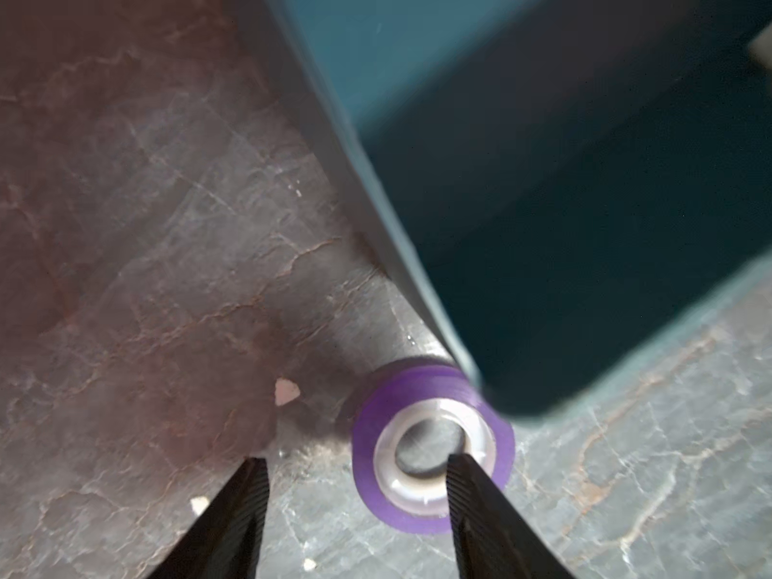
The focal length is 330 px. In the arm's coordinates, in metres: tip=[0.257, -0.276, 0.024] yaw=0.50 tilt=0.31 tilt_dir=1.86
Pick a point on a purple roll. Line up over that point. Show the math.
Purple roll: at (371, 451)
Spot straight below the gripper: (356, 452)
Offset right in the picture ≈ 0.005 m
Offset up in the picture ≈ 0.001 m
Picture right, in the arm's axes = (cos(yaw), sin(yaw)) = (cos(0.50), sin(0.50)) = (0.878, 0.479)
Picture up, in the arm's axes = (-sin(yaw), cos(yaw)) = (-0.479, 0.878)
Move = offset right × picture right + offset up × picture up = 0.005 × (0.878, 0.479) + 0.001 × (-0.479, 0.878) = (0.004, 0.003) m
Target = tip + move = (0.257, -0.276) + (0.004, 0.003) = (0.261, -0.273) m
Length of the move = √(0.004² + 0.003²) = 0.005 m
Lined up before moving (within 0.02 m)? 0.005 < 0.02, so yes
